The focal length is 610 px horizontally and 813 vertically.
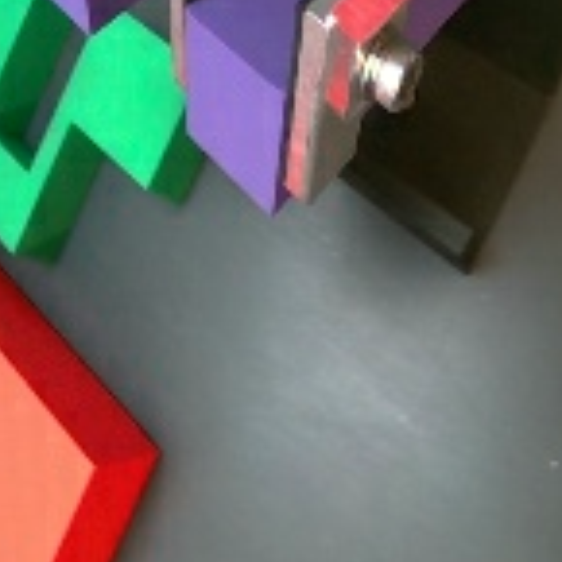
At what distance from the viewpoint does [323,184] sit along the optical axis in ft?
0.476

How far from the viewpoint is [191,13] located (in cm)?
14.2

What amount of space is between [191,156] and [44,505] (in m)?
0.127

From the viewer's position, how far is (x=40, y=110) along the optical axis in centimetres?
31.4

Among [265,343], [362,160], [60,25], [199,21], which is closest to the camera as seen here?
[199,21]

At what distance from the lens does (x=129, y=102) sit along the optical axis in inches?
10.25

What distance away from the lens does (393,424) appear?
24.7cm

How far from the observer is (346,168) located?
0.699 feet

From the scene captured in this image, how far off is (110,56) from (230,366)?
11.8cm

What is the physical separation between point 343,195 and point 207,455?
0.103 metres

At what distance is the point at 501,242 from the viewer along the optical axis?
0.786ft

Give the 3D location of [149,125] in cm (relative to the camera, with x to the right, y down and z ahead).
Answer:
(-5.7, -5.0, 25.7)

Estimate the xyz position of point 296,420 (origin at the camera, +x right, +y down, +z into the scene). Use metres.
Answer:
(0.006, 0.043, 0.258)

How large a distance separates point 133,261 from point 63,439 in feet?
0.262

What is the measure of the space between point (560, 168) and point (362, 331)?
0.087 metres

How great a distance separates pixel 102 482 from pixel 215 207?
102 mm

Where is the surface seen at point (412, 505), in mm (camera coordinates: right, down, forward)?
(50, 64, 242)

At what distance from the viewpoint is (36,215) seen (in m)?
0.278

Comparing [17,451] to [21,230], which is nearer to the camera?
[17,451]

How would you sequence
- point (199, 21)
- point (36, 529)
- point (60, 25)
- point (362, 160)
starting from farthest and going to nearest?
point (60, 25), point (36, 529), point (362, 160), point (199, 21)

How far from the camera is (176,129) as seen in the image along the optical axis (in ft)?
0.835

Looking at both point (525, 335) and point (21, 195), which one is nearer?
point (525, 335)

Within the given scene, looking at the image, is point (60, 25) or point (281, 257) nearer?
point (281, 257)
